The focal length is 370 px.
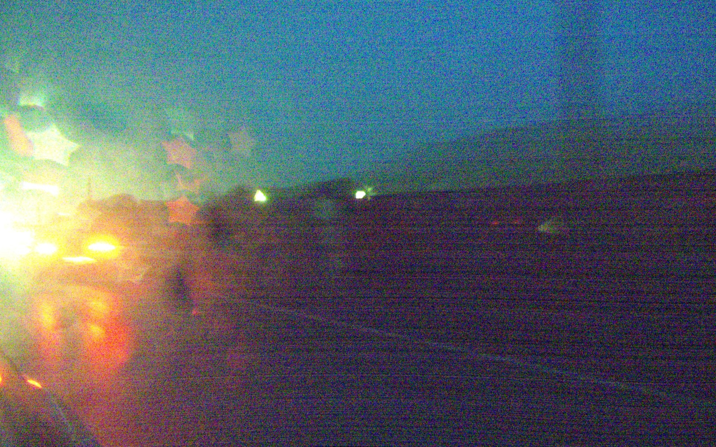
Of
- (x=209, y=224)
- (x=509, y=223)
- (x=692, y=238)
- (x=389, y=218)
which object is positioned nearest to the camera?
(x=692, y=238)

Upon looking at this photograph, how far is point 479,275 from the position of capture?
5.76 metres

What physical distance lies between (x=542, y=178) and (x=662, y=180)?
1485 millimetres

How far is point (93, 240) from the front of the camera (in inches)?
384

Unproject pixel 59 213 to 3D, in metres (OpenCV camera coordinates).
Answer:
(-25.59, -0.76, 32.44)

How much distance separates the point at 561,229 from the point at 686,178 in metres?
1.59

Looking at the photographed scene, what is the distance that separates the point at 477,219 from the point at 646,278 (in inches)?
99.2

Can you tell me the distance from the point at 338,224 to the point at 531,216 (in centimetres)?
437

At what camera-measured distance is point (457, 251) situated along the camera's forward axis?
6928 mm

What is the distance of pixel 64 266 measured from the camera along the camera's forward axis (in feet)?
30.4

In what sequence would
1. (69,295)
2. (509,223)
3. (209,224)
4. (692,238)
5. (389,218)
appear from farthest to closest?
(209,224) > (69,295) > (389,218) > (509,223) > (692,238)

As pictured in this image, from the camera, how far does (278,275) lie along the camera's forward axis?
10.5 m

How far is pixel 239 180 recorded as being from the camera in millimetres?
12258

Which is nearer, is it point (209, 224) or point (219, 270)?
point (219, 270)

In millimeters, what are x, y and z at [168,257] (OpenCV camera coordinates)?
(-6360, 1193, 12855)

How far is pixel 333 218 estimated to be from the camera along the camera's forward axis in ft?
29.5

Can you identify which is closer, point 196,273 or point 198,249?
point 196,273

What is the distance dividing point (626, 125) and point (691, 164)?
89cm

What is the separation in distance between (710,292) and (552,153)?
8.65ft

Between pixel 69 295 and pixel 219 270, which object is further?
pixel 219 270

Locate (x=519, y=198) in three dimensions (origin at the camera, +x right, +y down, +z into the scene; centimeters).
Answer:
(277, -38, 618)

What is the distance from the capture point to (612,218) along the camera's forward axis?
5.35 metres

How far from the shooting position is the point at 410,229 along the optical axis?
7.62 m
